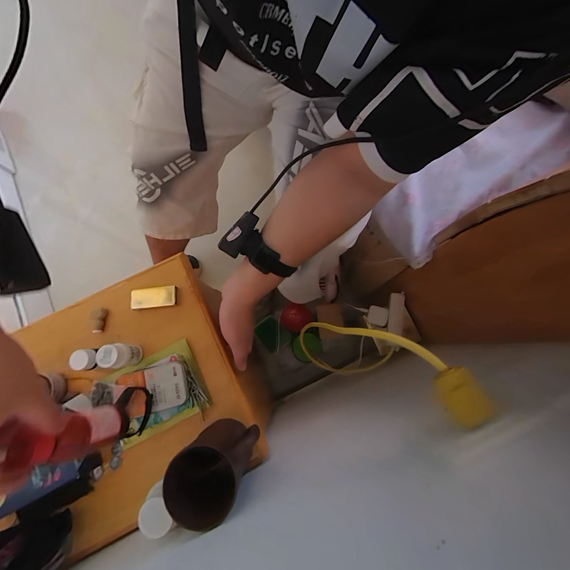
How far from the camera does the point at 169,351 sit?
425 mm

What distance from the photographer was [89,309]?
447mm

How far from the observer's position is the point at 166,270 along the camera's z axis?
1.508 ft

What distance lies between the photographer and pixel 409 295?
22.52 inches

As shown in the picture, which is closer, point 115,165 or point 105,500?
point 105,500

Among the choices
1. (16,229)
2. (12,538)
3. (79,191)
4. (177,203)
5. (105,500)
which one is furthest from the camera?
(79,191)

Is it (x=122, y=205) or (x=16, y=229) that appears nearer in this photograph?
(x=16, y=229)

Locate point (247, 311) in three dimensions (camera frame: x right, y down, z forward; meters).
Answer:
(-0.055, 0.040, 0.389)

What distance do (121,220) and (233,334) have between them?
970mm

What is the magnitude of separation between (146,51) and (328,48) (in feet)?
1.466

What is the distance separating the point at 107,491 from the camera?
0.389m

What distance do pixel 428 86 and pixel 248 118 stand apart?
409 millimetres

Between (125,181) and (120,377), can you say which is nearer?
(120,377)

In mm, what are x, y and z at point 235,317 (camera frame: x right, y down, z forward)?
(-73, 48, 386)

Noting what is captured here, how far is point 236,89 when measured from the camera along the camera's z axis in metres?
0.485

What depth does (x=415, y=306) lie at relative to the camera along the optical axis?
0.555 m

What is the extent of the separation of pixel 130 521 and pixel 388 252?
60.6 cm

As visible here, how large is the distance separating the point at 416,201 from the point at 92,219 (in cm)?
115.6

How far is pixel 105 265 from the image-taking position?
1.034 m

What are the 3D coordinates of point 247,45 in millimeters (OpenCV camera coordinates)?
(-41, -264, 289)

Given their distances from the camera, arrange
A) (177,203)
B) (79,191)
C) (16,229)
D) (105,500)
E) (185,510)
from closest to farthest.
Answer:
(16,229), (185,510), (105,500), (177,203), (79,191)

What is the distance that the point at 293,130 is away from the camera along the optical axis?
43.7cm

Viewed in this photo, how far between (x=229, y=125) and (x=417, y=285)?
0.515 metres
